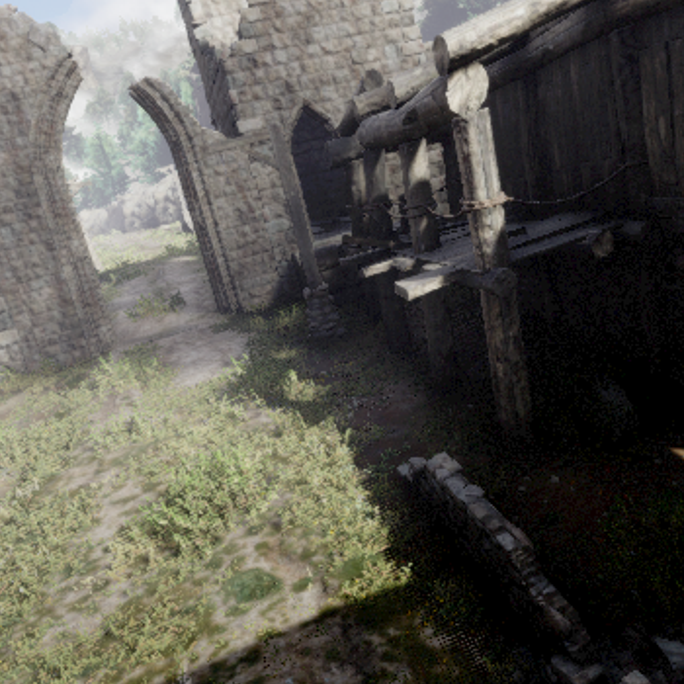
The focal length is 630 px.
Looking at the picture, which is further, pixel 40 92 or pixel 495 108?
pixel 40 92

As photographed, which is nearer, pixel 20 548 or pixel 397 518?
pixel 397 518

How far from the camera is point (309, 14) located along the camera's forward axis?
1729 centimetres

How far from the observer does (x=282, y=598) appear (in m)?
6.32

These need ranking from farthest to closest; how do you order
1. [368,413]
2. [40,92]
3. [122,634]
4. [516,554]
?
1. [40,92]
2. [368,413]
3. [122,634]
4. [516,554]

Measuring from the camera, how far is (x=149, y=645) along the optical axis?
243 inches

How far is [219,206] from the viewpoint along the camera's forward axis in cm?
1751

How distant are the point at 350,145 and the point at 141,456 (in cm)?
747

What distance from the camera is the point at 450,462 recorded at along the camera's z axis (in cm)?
654

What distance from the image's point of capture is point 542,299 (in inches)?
421

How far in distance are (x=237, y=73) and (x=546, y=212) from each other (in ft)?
36.0

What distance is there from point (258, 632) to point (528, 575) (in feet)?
8.39

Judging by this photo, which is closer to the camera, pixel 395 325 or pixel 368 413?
pixel 368 413

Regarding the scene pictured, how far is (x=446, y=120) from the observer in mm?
7310

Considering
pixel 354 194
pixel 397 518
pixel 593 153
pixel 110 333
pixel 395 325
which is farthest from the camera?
pixel 110 333

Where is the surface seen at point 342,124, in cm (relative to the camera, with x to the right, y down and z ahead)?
(3, -462, 1284)

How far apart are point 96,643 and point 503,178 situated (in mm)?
9121

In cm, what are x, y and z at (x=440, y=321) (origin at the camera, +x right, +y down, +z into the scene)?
(156, -35, 978)

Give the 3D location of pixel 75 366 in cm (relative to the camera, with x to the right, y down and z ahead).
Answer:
(-681, 56, 1632)

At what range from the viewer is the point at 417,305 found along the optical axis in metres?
15.0

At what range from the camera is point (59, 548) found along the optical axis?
809 cm

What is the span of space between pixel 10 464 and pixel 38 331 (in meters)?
6.06

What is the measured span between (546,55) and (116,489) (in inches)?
346
